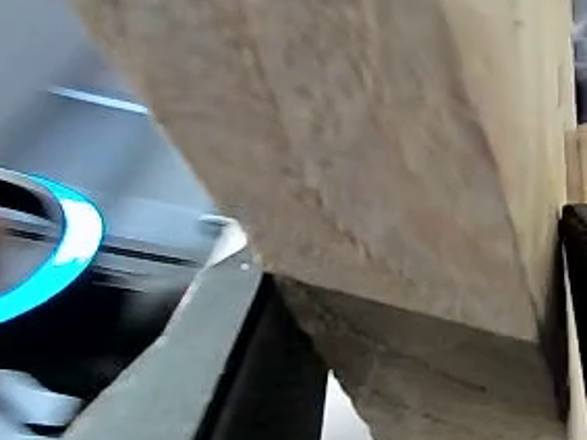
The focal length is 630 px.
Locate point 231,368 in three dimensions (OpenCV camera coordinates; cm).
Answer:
(-0.6, 1.5, 6.7)

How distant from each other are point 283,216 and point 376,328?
1.8 cm

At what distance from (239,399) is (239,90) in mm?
31

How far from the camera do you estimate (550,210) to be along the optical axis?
77 mm

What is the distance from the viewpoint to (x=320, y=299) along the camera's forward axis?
0.073 meters

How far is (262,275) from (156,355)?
0.046 ft

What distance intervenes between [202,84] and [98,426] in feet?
0.109

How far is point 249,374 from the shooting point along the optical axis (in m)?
0.069

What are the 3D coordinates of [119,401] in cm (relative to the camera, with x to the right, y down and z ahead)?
(-1.6, 1.7, 6.7)

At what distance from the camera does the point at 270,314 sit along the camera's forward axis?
0.074 metres

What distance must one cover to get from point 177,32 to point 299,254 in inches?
1.00

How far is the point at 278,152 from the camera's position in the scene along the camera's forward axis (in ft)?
0.203

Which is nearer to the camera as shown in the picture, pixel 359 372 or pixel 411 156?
pixel 411 156

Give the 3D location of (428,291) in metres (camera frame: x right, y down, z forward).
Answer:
(0.015, 0.008, 0.067)

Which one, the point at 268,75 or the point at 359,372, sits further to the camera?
the point at 359,372

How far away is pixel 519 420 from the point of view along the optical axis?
8.1 centimetres

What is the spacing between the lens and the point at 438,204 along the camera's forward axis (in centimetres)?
6.0

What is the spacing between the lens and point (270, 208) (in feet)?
0.218

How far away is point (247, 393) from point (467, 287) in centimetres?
2.5

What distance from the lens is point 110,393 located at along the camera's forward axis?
68mm
